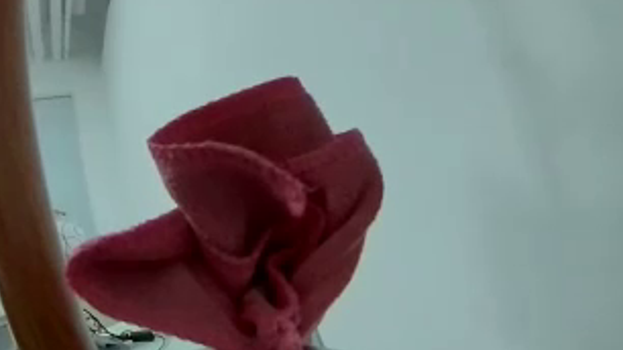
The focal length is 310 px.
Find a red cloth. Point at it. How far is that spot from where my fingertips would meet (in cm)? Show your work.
Where the fingertips would meet: pixel (251, 337), depth ≈ 10.7 cm
Red cloth: pixel (239, 273), depth ≈ 9.6 cm
Ahead = object depth - fingertip depth = 9.6 - 10.7 = -1.1 cm
Right of the fingertips ≈ -0.3 cm
Down from the fingertips ≈ -2.7 cm
Straight-line distance = √(ahead² + right² + down²) = √((-1.1)² + (-0.3)² + (-2.7)²) = 2.9 cm
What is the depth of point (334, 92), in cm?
43.1
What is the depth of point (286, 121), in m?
0.102
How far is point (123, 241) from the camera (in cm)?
9.3
